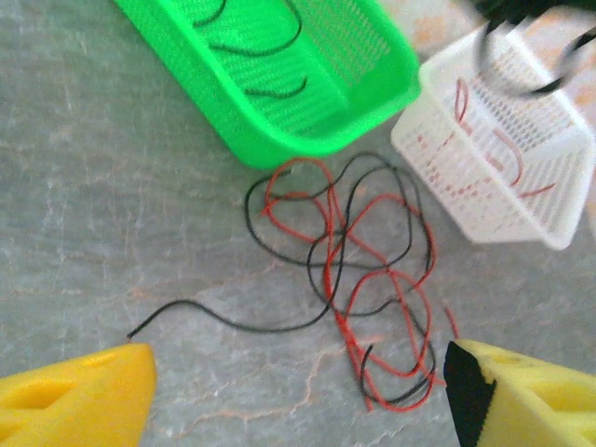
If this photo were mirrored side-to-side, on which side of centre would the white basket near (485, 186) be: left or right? Left.
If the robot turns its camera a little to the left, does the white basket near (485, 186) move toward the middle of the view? No.
